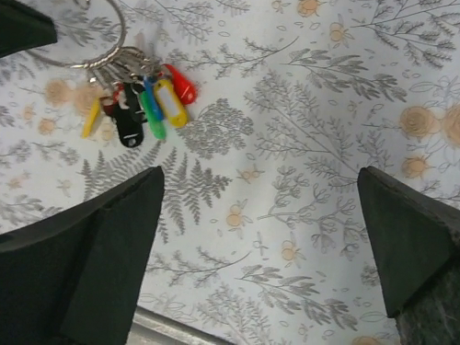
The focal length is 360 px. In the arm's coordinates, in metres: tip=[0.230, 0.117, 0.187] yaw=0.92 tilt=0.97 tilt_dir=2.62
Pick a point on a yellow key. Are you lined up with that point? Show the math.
Yellow key: pixel (166, 98)
Where the gripper would land if it went straight down: (302, 165)
Error right in the picture ≈ -0.126 m
Error up in the picture ≈ 0.063 m
Picture right, in the arm's axes = (cos(yaw), sin(yaw)) = (cos(0.92), sin(0.92)) = (0.606, 0.796)
Picture up, in the arm's axes = (-sin(yaw), cos(yaw)) = (-0.796, 0.606)
Move = error right * picture right + error up * picture up = -0.126 * (0.606, 0.796) + 0.063 * (-0.796, 0.606) = (-0.127, -0.062) m
Goal = tip + move = (0.230, 0.117) + (-0.127, -0.062) = (0.103, 0.055) m
Distance to move = sqrt((-0.127)^2 + (-0.062)^2) = 0.141 m
Lined up (within 0.02 m)? 0.141 >= 0.02, so no
